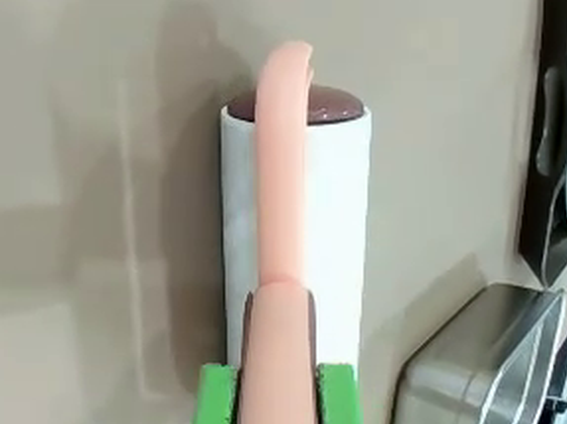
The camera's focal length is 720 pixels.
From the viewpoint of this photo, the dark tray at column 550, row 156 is 0.542 m away.
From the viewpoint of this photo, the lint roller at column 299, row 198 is 0.165 m away.
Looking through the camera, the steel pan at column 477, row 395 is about 0.363 m away.
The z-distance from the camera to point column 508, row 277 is 0.562 m.
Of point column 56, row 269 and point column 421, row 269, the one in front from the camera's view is point column 56, row 269.
